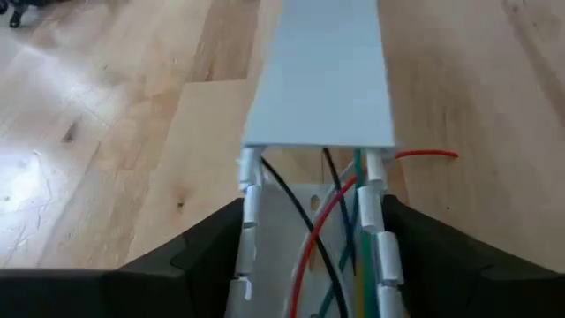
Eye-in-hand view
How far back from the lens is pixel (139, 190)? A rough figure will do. Around 15 cm.
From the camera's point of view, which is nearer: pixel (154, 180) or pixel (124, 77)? Pixel (154, 180).
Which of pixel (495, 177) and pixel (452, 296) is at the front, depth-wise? Pixel (452, 296).
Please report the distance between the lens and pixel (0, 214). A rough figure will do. Around 16 cm.
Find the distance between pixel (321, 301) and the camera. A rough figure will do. Around 11 cm.
